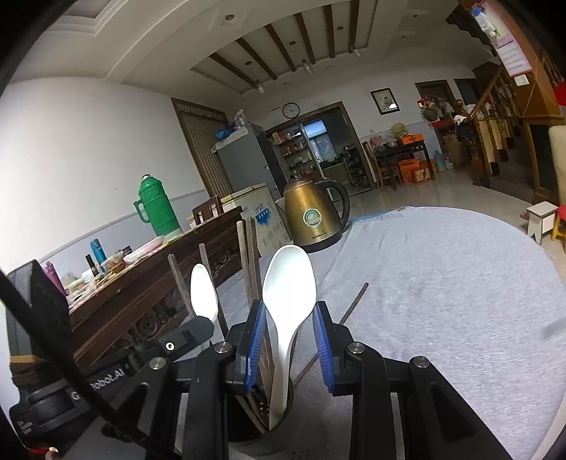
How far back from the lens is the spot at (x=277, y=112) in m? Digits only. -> 3.99
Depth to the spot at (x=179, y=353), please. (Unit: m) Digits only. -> 0.12
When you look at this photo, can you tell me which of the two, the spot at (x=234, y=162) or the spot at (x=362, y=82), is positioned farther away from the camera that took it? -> spot at (x=362, y=82)
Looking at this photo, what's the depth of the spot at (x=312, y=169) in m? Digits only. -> 4.48
